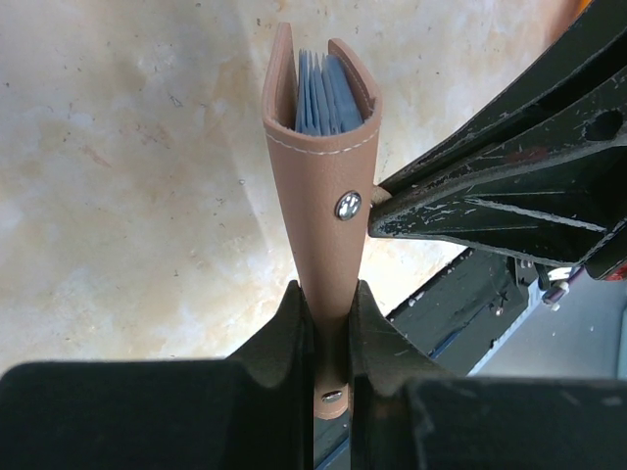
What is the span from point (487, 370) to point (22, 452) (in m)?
0.034

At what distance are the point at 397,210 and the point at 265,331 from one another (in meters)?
0.071

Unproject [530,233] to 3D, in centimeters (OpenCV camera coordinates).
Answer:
(8.2, -0.1, 15.5)

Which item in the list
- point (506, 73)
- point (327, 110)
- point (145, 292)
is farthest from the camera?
point (506, 73)

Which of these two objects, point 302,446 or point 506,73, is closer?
point 302,446

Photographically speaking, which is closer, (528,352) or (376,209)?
(376,209)

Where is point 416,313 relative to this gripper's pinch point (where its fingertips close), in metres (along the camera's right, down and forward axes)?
(0.072, 0.040, 0.169)

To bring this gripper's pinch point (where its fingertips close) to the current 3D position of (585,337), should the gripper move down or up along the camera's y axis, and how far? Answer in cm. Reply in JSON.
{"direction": "down", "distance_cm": 12.4}

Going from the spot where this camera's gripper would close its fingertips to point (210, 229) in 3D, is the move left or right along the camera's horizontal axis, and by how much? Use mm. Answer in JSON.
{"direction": "left", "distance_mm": 55}

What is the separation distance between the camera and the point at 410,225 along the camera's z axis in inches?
6.00

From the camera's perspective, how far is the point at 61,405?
0.032m

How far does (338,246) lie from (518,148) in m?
0.068

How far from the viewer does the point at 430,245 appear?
1.024ft

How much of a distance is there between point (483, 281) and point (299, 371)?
0.326m

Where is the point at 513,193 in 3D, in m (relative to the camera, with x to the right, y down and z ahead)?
(0.067, -0.014, 0.139)

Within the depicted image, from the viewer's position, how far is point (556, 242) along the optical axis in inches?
6.03

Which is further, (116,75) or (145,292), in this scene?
(145,292)

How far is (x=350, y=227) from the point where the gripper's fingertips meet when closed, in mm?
61

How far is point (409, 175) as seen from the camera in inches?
5.74

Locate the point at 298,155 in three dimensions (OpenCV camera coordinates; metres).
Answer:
(-0.003, -0.015, 0.079)

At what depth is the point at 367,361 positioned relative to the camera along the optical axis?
0.256 feet

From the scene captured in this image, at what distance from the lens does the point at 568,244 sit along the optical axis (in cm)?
15.2

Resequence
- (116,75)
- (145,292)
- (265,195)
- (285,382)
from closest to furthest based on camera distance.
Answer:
(285,382) → (116,75) → (145,292) → (265,195)

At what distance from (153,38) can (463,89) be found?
213 mm

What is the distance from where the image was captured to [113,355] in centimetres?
18.8

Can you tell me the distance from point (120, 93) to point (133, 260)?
0.068 meters

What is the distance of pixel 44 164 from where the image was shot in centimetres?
15.6
